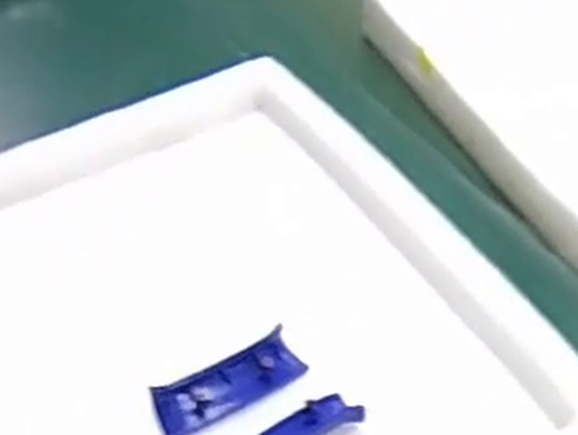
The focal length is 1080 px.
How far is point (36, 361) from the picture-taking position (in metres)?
0.571

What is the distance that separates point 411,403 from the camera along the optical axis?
56.0cm

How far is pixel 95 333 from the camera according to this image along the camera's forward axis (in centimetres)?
59.8

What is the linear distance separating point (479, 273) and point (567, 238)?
0.082 m

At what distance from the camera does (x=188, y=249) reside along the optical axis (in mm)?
660

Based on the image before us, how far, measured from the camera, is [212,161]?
0.717 meters

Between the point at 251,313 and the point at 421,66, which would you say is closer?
the point at 251,313

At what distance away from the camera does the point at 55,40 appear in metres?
0.871

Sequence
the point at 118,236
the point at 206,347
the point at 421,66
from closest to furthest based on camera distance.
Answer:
1. the point at 206,347
2. the point at 118,236
3. the point at 421,66

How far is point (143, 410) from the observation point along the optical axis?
1.830 ft

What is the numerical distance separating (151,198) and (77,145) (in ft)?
0.194

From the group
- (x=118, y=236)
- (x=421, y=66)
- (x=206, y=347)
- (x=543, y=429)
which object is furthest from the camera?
(x=421, y=66)

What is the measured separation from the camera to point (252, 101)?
73.4cm

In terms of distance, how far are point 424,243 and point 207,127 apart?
188 mm

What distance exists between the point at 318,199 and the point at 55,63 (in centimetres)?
28.3

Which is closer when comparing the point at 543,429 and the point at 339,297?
the point at 543,429

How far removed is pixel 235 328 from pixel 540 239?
195 mm

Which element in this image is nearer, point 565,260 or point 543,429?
point 543,429

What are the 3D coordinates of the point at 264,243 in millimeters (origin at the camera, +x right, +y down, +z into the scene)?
(-15, 16, 664)

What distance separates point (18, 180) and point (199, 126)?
130 mm

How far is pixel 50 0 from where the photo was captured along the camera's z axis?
35.61 inches

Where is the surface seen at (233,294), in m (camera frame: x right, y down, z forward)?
(-0.033, 0.045, 0.633)

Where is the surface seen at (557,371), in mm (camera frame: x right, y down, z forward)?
(135, 77, 555)
